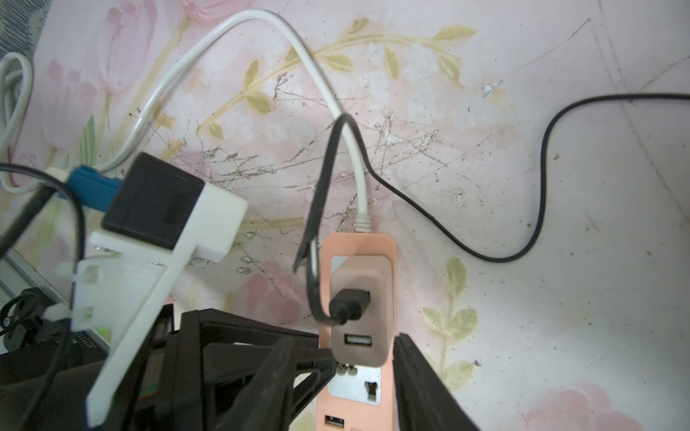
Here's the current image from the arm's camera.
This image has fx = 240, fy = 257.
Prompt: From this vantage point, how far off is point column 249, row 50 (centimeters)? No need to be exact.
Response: Close to 22 centimeters.

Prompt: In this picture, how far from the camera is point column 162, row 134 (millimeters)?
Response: Point column 162, row 134 sits about 246 millimeters away.

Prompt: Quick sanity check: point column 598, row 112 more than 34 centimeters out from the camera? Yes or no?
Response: no

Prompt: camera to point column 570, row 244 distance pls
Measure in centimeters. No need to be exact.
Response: I'd say 15 centimeters.

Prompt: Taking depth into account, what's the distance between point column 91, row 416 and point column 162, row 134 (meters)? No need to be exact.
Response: Somewhere around 0.23 meters.

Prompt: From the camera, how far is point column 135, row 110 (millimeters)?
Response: It's roughly 257 millimeters from the lens.

